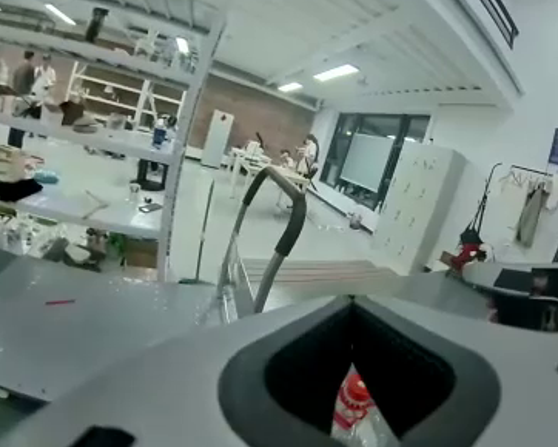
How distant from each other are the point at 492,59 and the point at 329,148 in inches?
173.63

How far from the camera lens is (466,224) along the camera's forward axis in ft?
8.081

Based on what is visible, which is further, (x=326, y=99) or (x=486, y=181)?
(x=326, y=99)

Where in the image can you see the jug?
[353,406]

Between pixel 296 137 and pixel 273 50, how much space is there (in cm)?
214.0

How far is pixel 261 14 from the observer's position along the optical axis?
250.1 centimetres

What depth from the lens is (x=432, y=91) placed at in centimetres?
287.9

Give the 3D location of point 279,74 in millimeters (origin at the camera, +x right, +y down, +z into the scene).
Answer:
(-129, -3149, 4440)

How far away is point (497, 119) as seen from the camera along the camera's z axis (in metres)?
1.987

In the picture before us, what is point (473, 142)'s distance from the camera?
233.4 centimetres

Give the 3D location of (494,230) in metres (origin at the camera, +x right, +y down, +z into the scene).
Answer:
(2.448, 0.190, 1.998)

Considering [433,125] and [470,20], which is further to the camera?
[433,125]

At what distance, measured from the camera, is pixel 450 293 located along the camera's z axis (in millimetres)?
1900

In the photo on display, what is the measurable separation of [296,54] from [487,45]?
10.326ft

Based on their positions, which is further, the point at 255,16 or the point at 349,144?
the point at 349,144

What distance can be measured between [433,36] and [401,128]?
98.52 inches

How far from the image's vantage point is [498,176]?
1.911m

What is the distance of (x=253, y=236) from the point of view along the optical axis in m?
3.058
